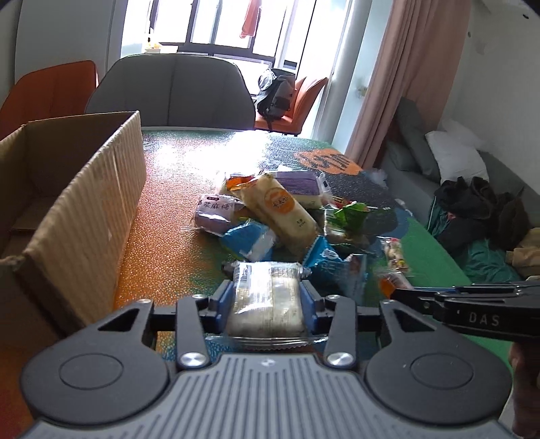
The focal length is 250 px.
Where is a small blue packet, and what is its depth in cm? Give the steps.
Pixel: (250, 241)
Edges: (224, 233), (273, 245)
Apparent span = sqrt((273 - 224)^2 + (245 - 233)^2) = 50 px
True span ≈ 4.3 cm
Distance from the camera = focal length * true span / apparent span = 250 * 4.3 / 50 = 21.5 cm
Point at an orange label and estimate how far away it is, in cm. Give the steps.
Pixel: (278, 200)
Edges: (265, 194), (294, 206)
Apparent span = sqrt((294 - 265)^2 + (206 - 194)^2) = 31 px
True span ≈ 3.1 cm
Distance from the camera = focal length * true span / apparent span = 250 * 3.1 / 31 = 25.0 cm
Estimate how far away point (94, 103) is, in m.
0.479
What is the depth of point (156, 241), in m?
0.220
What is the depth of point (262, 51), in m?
2.621
